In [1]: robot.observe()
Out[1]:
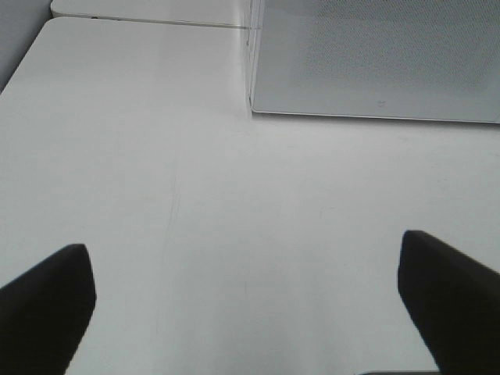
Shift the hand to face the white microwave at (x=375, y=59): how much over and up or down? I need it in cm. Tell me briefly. That's 15.9 cm right and 3.2 cm up.
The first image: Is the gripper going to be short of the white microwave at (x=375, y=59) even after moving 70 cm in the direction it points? No
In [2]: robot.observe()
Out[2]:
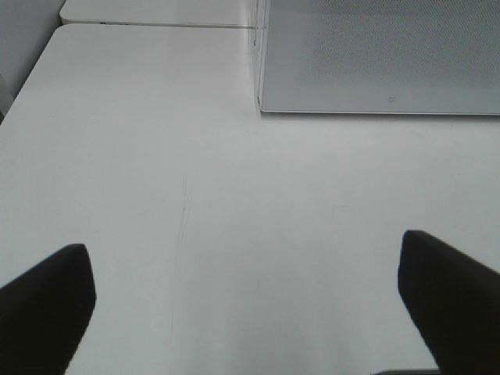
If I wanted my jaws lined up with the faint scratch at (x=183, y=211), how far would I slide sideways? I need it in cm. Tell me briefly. Something like 7.2 cm left.
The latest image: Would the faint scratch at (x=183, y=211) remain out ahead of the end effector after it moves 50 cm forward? No
